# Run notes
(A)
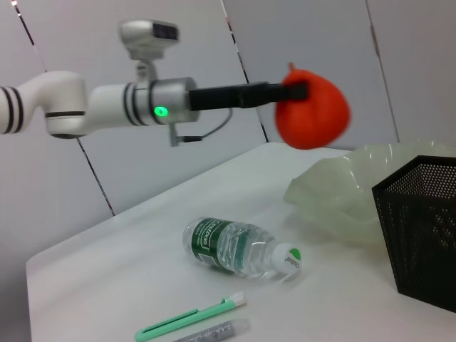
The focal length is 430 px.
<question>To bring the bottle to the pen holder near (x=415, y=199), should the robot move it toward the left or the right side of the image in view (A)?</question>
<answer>right</answer>
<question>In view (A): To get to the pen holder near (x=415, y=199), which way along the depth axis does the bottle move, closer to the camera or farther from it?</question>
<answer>closer</answer>
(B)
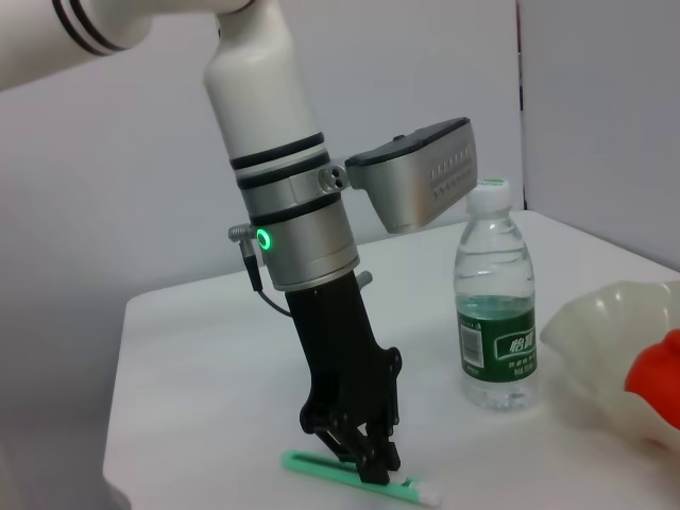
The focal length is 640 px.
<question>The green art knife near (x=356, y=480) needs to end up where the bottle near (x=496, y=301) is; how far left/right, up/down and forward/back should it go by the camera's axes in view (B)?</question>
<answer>right by 10cm, up by 12cm, forward by 3cm</answer>
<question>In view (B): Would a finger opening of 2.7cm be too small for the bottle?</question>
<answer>yes</answer>
